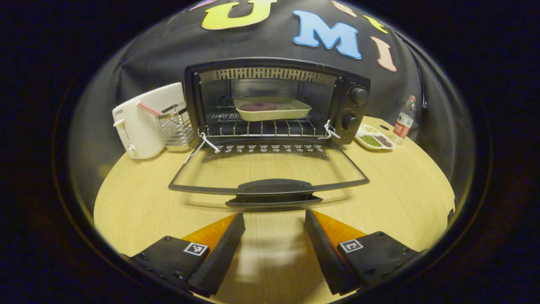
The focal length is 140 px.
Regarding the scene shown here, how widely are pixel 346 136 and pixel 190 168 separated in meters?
0.34

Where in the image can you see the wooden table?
(392,185)

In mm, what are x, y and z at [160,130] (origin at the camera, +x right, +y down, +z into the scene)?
(-259, -62, 238)

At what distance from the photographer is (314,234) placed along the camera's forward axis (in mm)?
98

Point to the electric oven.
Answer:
(276,101)

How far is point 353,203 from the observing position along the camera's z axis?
17.3cm

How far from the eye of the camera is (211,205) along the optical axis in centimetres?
17.0

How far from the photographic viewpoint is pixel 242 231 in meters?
0.12

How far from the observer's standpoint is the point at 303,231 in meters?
0.14

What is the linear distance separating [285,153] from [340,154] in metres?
0.13

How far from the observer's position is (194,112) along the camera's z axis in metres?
0.22

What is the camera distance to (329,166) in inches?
9.73

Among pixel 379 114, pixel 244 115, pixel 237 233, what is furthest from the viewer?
pixel 379 114

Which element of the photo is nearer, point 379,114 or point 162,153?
point 162,153

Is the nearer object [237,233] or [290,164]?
[237,233]

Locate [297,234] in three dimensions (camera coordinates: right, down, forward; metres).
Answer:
(0.034, 0.112, 0.137)

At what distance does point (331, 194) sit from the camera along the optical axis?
19.1 centimetres

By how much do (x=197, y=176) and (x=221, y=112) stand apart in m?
0.21

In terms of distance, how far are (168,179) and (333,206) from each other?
29.4 cm
